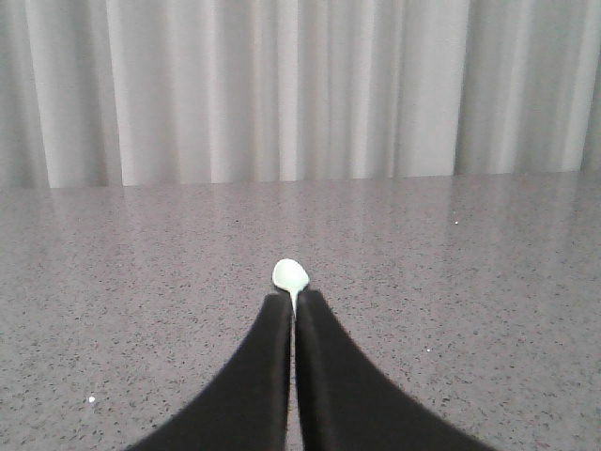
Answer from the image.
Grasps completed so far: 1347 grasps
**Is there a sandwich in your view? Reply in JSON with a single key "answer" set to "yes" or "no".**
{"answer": "no"}

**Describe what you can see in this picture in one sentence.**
A pale, spoon-like object lies on a speckled grey surface, partly hidden by a dark and red gripper part, with a pleated white curtain-like backdrop behind.

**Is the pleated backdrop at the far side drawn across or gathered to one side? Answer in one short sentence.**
It is drawn across.

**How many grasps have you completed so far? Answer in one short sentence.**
I have completed 1347 grasps so far.

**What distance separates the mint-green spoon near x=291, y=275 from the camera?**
16.5 in.

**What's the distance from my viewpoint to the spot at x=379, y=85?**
30.4 in.

